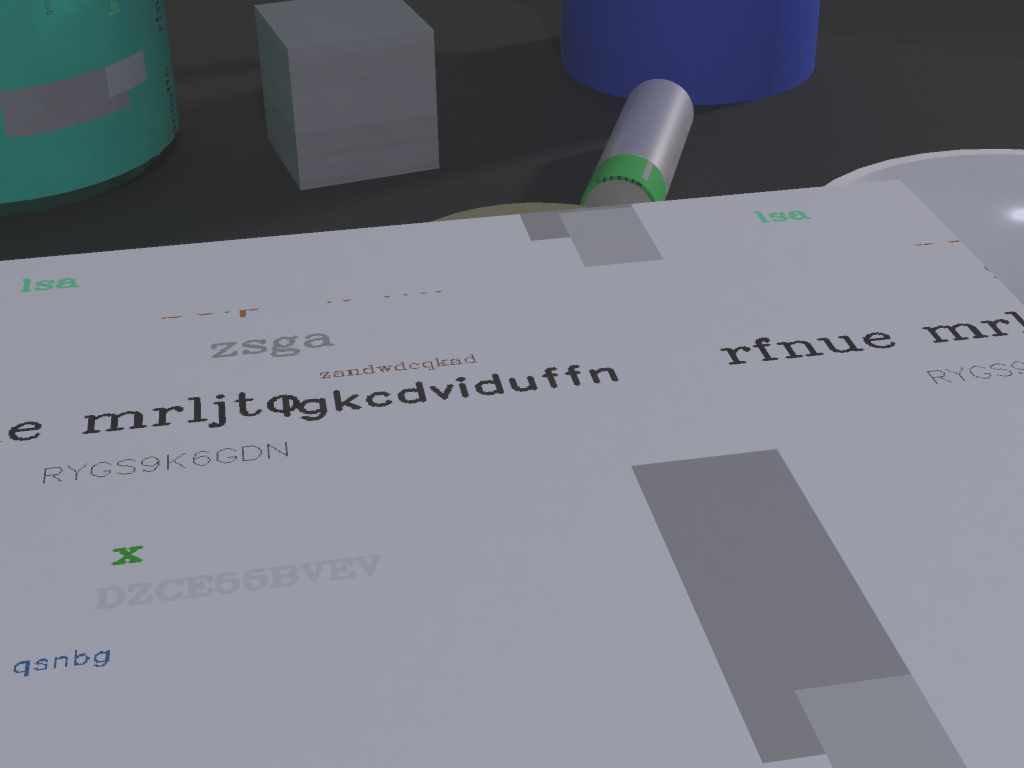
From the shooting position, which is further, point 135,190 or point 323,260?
point 135,190

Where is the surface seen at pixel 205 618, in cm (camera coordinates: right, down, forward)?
(-3.1, 2.4, 15.6)

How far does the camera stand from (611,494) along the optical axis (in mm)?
173

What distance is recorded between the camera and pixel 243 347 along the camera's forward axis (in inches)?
7.98

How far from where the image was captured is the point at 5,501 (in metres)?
0.174

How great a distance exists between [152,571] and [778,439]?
0.073 meters

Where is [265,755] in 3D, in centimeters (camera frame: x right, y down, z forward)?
(-2.2, 3.3, 14.0)

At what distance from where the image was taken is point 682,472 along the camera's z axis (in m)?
0.177

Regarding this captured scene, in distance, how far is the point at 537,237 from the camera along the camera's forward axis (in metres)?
0.230

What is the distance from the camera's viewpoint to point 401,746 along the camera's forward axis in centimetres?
14.0

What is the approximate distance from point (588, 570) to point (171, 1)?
1.370 feet

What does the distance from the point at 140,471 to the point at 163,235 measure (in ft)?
0.670

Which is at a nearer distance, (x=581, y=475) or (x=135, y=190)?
(x=581, y=475)

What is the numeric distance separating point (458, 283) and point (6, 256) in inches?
7.29

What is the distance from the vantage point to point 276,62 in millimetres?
392

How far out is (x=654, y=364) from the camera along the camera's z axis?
0.198m

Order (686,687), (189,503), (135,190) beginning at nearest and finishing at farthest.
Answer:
(686,687)
(189,503)
(135,190)
